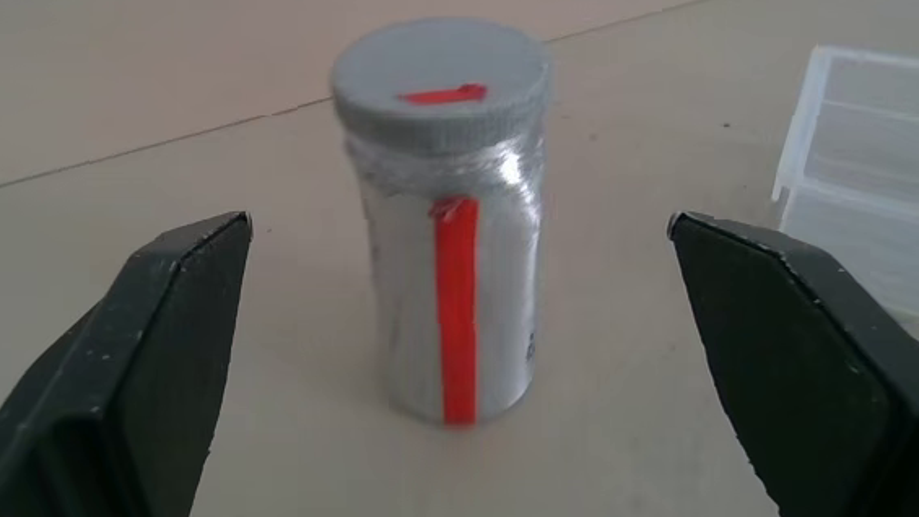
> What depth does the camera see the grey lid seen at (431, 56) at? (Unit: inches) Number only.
6.1
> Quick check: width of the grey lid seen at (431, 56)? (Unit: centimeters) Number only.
5.0
